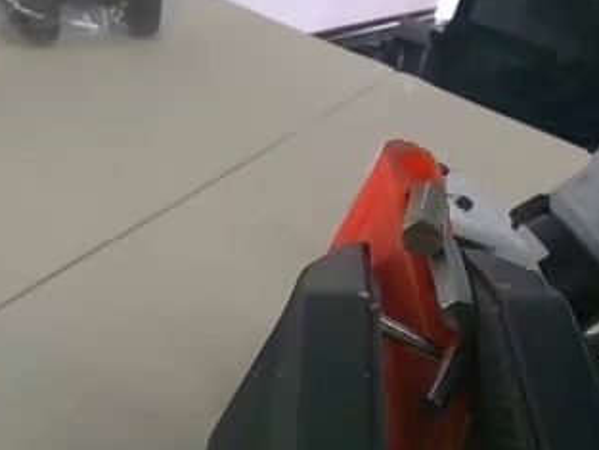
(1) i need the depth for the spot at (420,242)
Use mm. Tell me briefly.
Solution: Looks like 90mm.
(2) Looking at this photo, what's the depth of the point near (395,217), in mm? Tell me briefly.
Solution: I'd say 98mm.
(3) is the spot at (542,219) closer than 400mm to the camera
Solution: yes
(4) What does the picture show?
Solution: A gripper's dark jaws are around an orange-red plastic piece with metal bits, above a pale surface.
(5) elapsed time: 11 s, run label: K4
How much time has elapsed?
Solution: 11 s
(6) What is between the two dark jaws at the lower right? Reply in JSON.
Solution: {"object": "orange-red plastic piece with metal bits"}
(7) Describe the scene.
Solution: Two dark gripper jaws reach in from the bottom of the view, with an orange-red plastic piece and several metal bits between them. Behind them is a pale, smooth surface crossed by a thin diagonal line. Dark objects sit near the top corners, and a white and black item is at the right edge.
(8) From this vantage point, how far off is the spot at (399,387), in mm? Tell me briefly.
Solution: I'd say 84mm.
